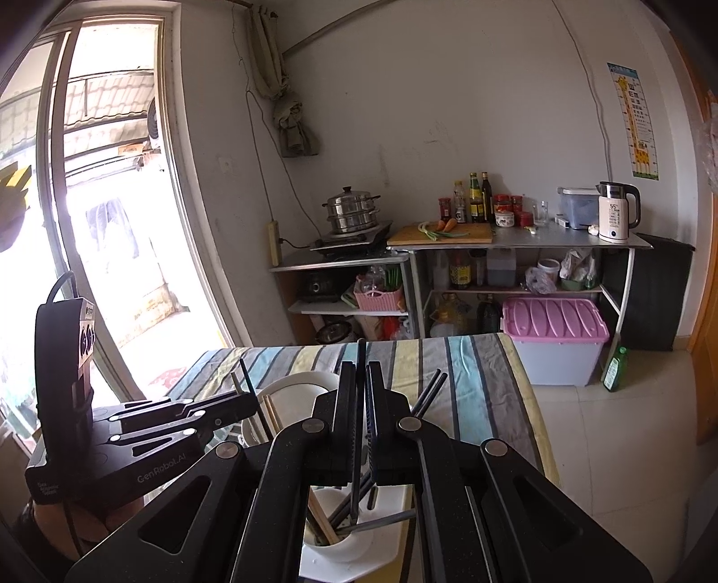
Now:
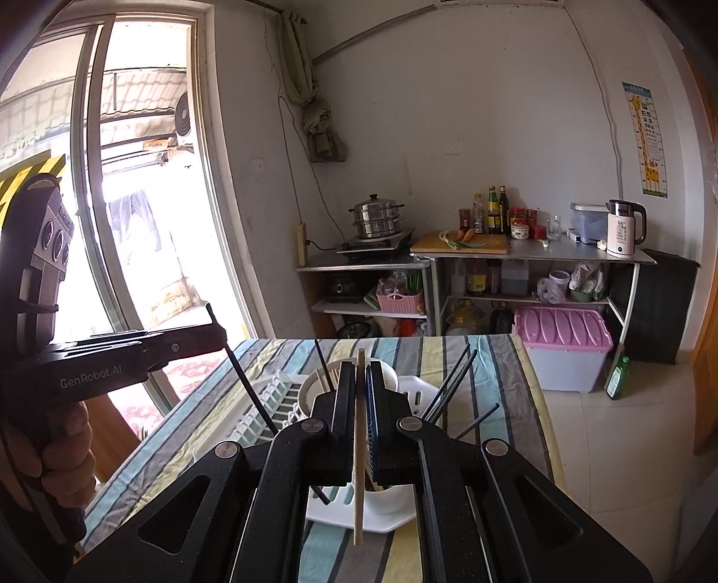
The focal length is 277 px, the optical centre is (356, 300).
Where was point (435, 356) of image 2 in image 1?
[411, 364]
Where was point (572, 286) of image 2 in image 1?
[563, 274]
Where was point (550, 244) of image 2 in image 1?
[538, 231]
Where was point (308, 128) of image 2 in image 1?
[278, 123]
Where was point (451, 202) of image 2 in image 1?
[430, 191]
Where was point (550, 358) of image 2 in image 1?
[543, 352]
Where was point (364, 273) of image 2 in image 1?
[341, 270]
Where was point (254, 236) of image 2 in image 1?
[223, 237]
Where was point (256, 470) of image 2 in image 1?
on the gripper
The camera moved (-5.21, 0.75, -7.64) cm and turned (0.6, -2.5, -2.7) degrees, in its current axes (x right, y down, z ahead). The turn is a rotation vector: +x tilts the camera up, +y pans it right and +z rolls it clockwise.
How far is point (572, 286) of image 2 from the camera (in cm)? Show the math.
In image 1: (563, 274)
Lens distortion: too large to triangulate
Depth ≈ 111.9 cm
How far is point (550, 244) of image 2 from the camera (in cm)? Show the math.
In image 1: (538, 231)
Lens distortion: too large to triangulate
Depth ≈ 103.1 cm
